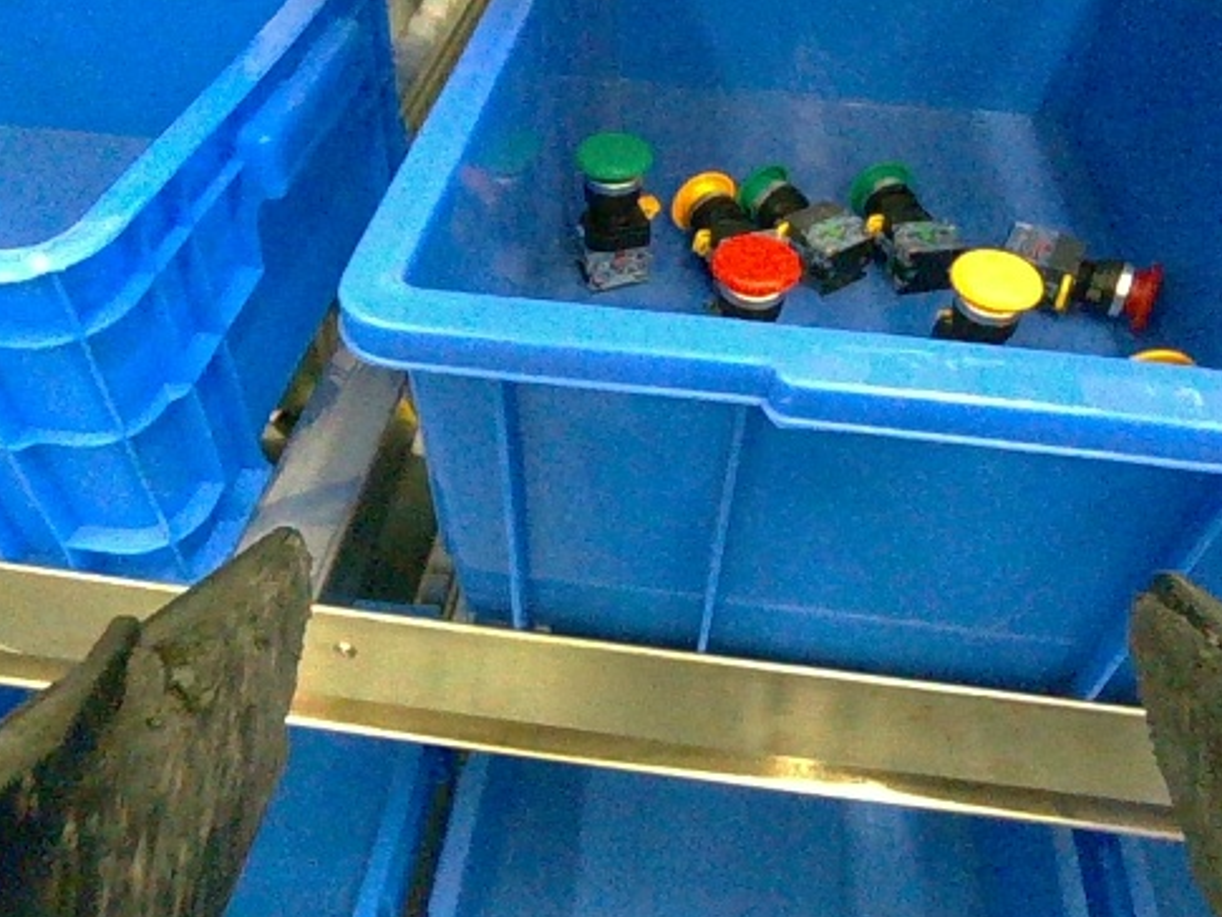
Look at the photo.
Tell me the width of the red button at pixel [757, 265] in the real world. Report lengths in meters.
I'd put it at 0.044 m.
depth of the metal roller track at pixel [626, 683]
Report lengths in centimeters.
Somewhere near 33.4 cm.
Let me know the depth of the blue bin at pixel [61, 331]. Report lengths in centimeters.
That's 29.7 cm.
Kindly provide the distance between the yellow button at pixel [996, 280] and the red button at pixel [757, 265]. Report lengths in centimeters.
roughly 11.5 cm
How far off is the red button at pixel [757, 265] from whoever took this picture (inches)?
Somewhere near 19.7 in.
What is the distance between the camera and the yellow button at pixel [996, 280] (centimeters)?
The depth is 48.3 cm.
